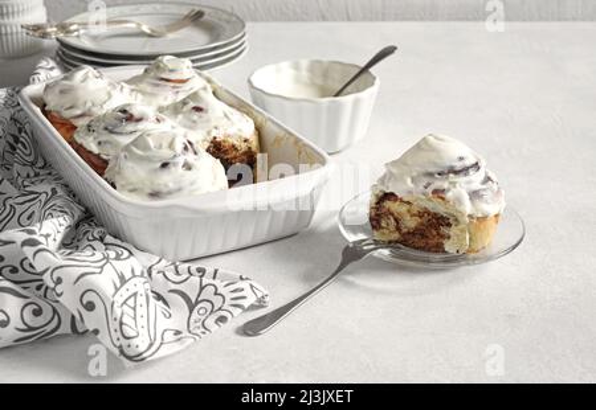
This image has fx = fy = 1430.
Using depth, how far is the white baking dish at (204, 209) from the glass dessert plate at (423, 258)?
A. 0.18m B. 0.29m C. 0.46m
A
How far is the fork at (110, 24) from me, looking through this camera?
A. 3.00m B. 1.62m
B
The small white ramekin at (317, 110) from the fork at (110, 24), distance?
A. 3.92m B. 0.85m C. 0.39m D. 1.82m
C
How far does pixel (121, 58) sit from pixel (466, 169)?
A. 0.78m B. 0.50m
B
